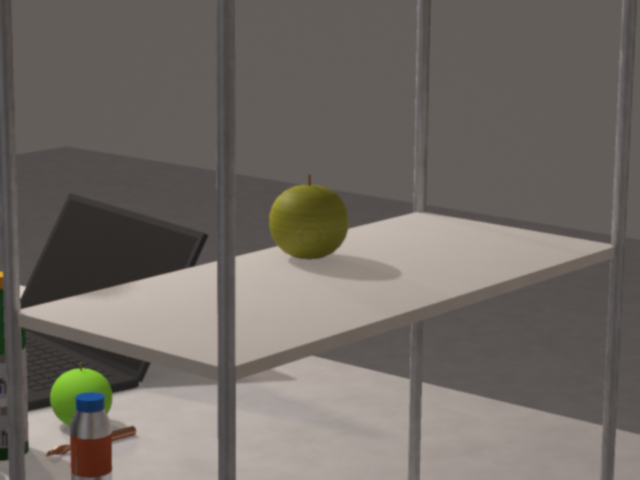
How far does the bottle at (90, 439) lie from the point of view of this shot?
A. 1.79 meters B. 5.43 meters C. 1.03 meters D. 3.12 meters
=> A
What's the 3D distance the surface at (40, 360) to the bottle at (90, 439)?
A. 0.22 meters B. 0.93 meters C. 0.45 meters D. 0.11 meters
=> C
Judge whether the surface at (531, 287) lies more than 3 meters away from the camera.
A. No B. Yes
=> B
